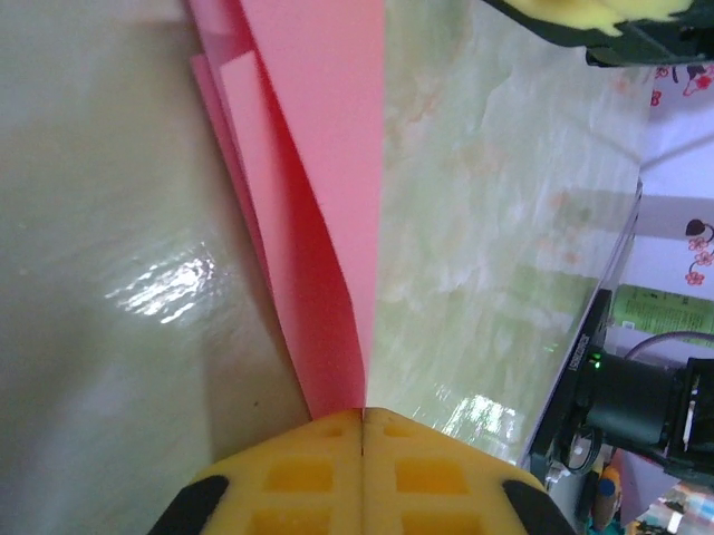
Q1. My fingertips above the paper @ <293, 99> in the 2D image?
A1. No

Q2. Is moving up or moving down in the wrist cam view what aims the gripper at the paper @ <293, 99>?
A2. Up

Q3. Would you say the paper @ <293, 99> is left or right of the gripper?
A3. Left

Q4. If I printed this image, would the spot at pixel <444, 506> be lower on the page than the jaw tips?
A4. Yes

